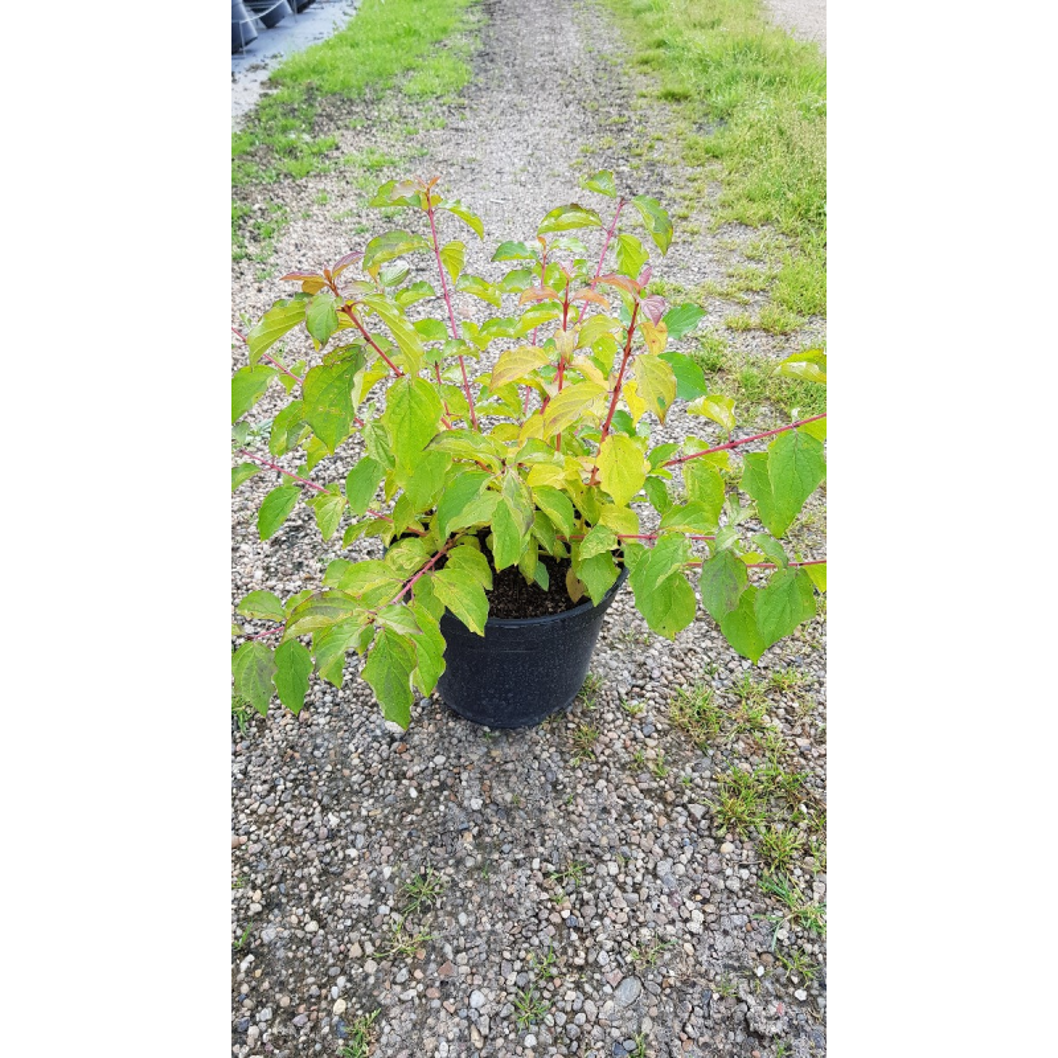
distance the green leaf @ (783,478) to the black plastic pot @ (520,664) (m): 0.5
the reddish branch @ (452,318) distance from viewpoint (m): 1.1
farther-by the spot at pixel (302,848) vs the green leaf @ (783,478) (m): 0.4
